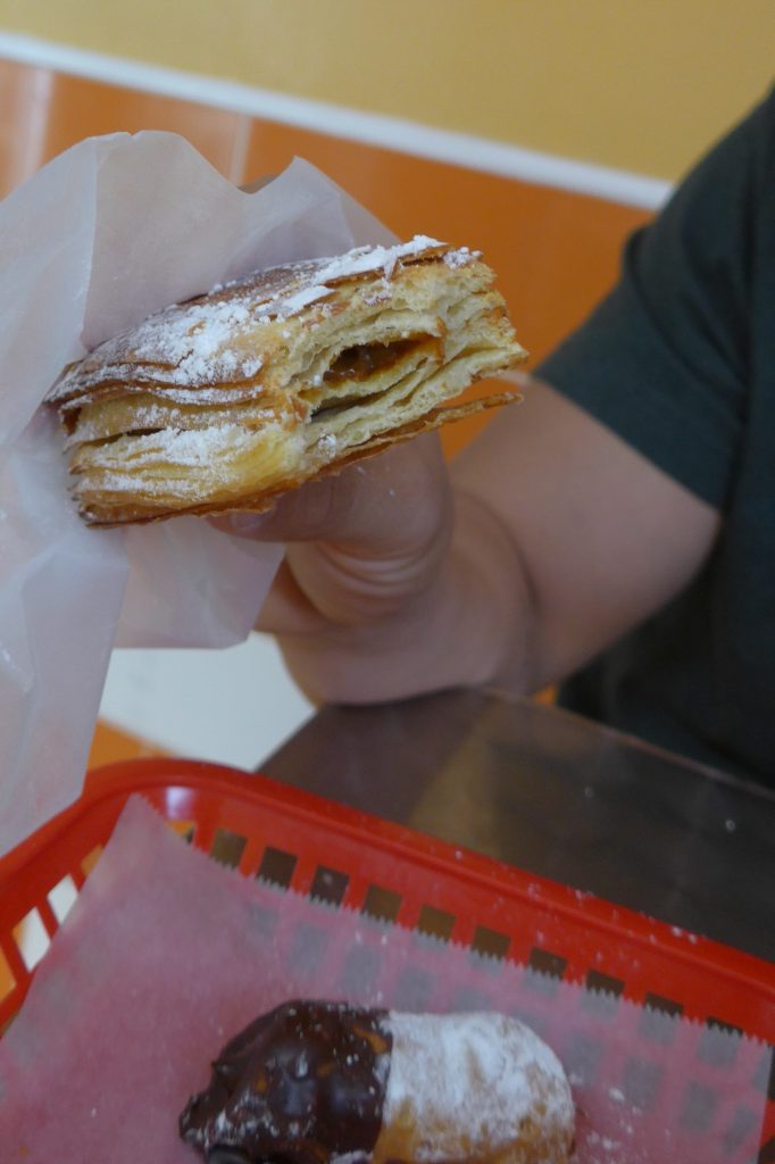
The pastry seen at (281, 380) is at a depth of 12.9 in.
